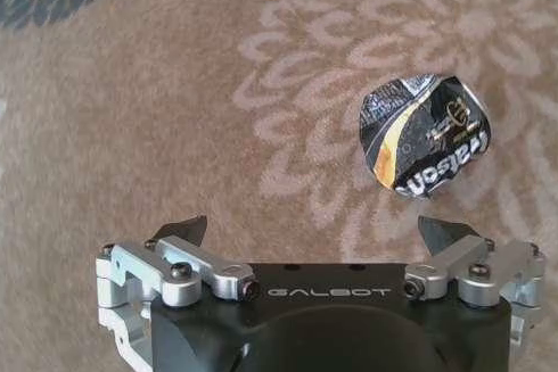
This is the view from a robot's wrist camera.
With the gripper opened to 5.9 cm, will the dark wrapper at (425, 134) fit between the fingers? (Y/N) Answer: N
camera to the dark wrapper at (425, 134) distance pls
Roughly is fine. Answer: 13 in
